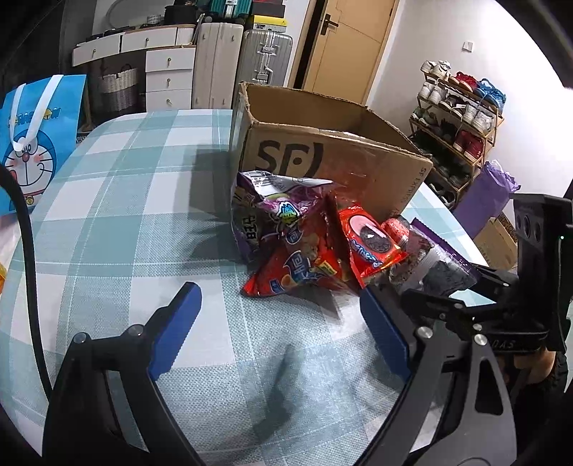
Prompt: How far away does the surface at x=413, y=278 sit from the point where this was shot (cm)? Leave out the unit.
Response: 20.3

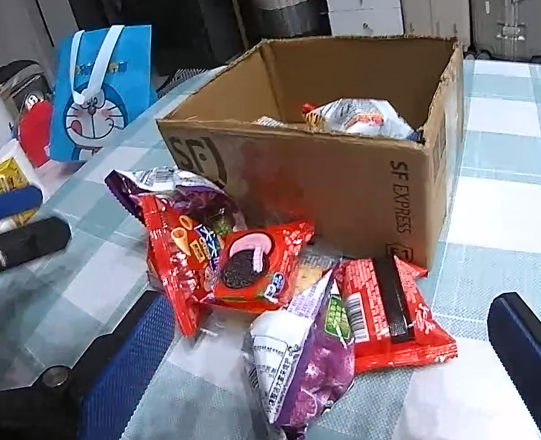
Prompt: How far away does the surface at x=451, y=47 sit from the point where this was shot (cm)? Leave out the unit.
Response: 29.0

